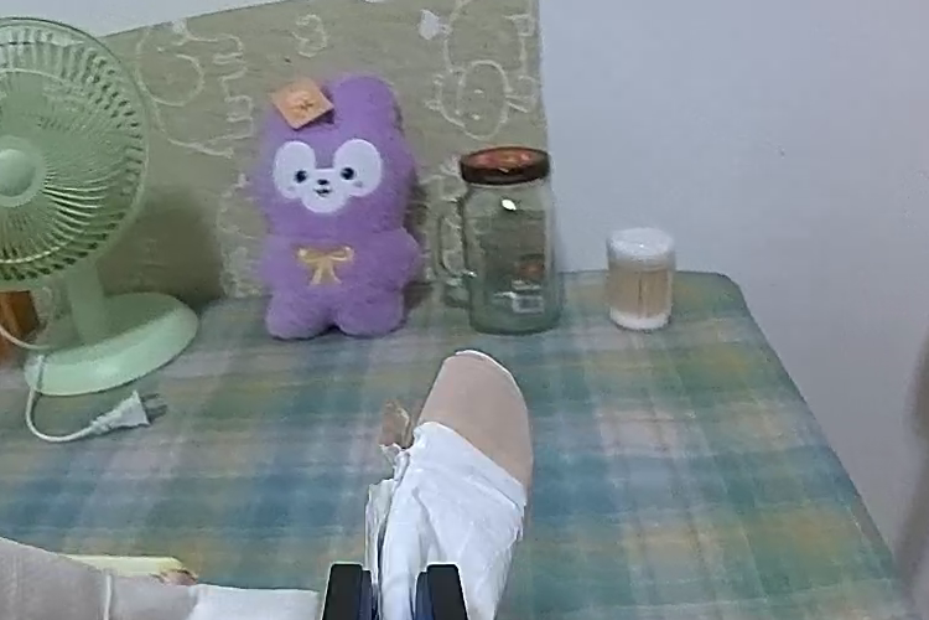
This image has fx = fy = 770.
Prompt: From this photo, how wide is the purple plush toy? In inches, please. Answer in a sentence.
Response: The real width of the purple plush toy is roughly 4.7 inches.

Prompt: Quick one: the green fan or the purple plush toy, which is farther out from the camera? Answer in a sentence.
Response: Given the purple plush toy and the green fan, the farther one from the lens is the purple plush toy.

